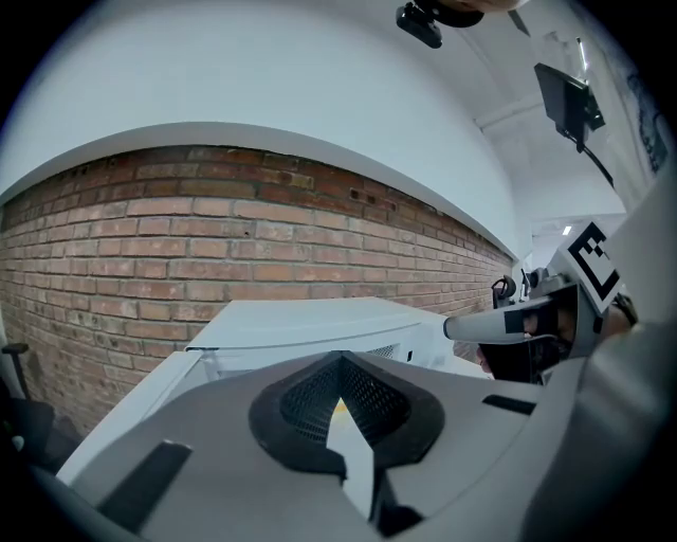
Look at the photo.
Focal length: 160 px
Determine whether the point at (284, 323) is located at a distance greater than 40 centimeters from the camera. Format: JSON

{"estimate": false}

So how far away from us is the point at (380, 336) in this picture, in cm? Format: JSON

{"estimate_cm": 23.8}

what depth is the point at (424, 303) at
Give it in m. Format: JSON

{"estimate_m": 0.743}

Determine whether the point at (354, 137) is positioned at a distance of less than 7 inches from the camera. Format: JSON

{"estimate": false}

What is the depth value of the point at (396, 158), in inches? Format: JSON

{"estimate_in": 17.9}

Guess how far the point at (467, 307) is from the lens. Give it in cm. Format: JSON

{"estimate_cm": 99.8}

